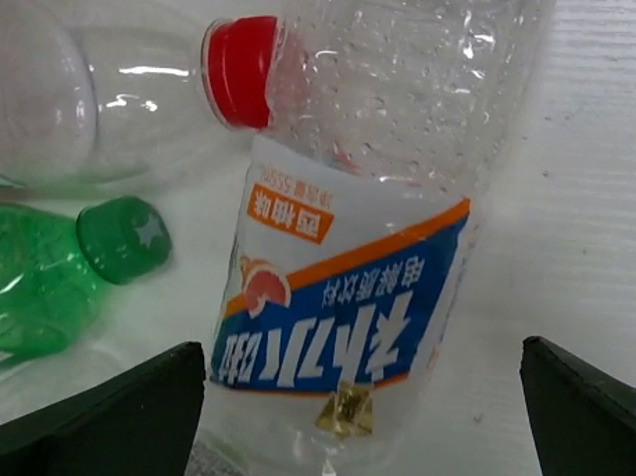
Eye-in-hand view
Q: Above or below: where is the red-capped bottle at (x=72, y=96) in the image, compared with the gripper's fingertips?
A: Above
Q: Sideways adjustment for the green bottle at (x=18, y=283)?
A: Left 127 mm
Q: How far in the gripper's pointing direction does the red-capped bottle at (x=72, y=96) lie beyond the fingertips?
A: 72 mm
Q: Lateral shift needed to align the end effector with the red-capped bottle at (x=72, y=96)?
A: Left 90 mm
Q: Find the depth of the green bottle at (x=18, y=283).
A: 199 mm
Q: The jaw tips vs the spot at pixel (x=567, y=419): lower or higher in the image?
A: Higher
